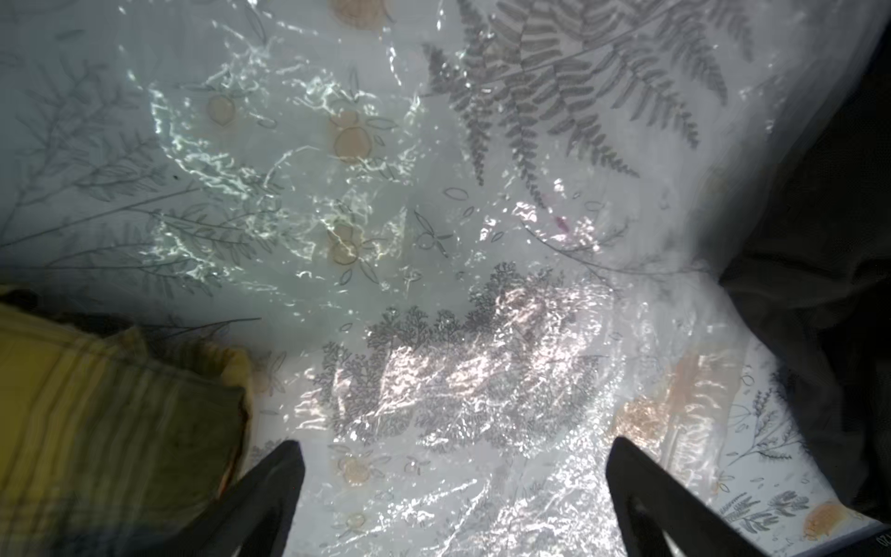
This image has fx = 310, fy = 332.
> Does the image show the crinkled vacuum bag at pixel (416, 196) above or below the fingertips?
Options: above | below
above
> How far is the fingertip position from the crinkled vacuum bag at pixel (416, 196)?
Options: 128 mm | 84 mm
84 mm
